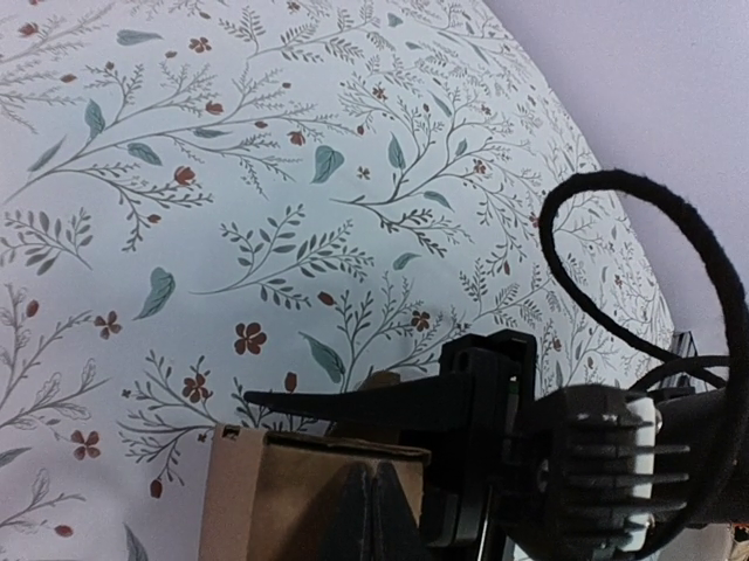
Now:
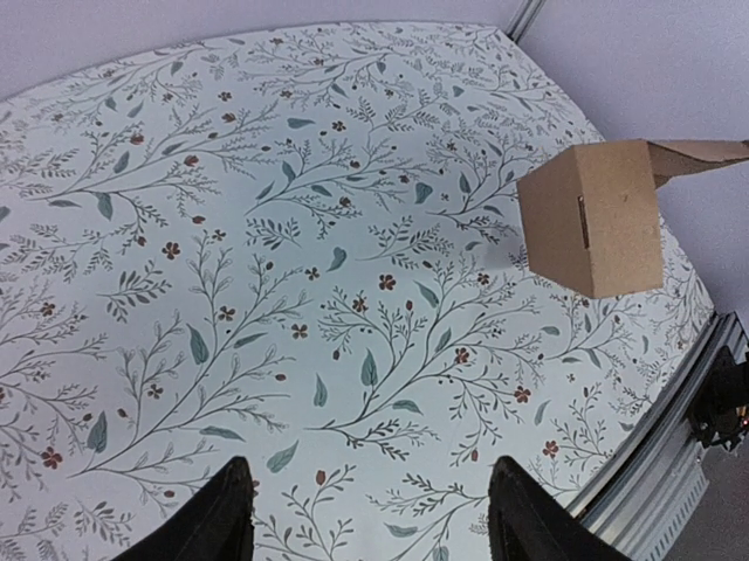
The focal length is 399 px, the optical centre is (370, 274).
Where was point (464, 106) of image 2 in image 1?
[401, 42]
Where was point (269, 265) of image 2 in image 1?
[33, 307]
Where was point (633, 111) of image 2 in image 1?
[606, 87]
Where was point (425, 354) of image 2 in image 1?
hidden
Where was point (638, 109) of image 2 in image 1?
[612, 85]
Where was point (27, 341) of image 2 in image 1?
out of view
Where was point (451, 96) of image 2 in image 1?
[384, 25]
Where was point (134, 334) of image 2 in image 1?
out of view
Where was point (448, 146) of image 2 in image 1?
[375, 93]
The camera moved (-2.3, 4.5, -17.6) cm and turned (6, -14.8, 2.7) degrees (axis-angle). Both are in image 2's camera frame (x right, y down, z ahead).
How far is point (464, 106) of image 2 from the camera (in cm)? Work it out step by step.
In image 1: (401, 42)
Lens distortion: too large to triangulate
Depth ≈ 52.5 cm
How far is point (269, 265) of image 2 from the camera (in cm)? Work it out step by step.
In image 1: (33, 307)
Lens distortion: too large to triangulate
Depth ≈ 34.3 cm
